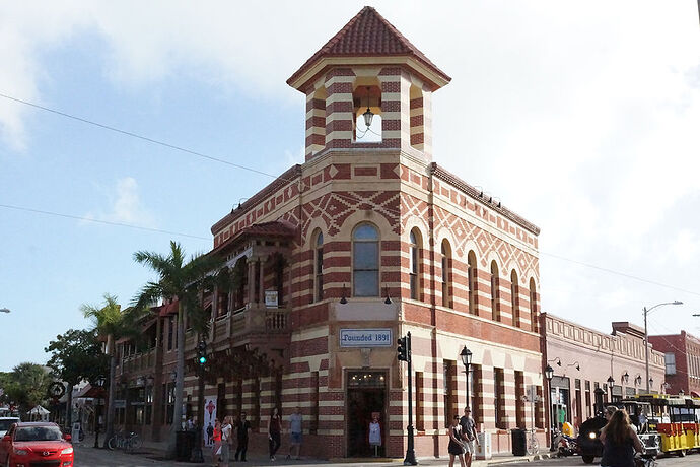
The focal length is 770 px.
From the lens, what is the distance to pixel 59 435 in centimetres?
2123

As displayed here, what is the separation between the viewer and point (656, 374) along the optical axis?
61.9 metres

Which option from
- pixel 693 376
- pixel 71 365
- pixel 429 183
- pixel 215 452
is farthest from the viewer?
pixel 693 376

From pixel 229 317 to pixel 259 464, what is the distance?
7.40 metres

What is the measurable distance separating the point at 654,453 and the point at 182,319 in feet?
58.9

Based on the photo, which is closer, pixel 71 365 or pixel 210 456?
pixel 210 456

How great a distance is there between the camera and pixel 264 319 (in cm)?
2856

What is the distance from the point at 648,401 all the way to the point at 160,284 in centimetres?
1912

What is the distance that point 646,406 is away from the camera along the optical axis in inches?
1156

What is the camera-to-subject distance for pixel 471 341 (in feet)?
101

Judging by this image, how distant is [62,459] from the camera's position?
19875 mm

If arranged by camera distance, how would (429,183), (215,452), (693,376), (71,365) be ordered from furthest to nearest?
(693,376) > (71,365) > (429,183) > (215,452)

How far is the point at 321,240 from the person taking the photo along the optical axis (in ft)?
92.8

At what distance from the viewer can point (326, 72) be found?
94.5 ft

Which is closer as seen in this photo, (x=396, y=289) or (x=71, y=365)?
(x=396, y=289)

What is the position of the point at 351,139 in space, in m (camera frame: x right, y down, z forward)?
(0.05, -3.37, 27.84)

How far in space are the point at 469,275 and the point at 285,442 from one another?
10293 mm

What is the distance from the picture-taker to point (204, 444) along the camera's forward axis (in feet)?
118

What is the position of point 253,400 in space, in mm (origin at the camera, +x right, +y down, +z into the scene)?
(-3997, 6885, 31953)

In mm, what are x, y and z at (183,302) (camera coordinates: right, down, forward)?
(-6310, 2589, 29281)

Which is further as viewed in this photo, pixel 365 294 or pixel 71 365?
pixel 71 365

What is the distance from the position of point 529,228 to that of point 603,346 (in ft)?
47.2

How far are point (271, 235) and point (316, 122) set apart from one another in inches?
185
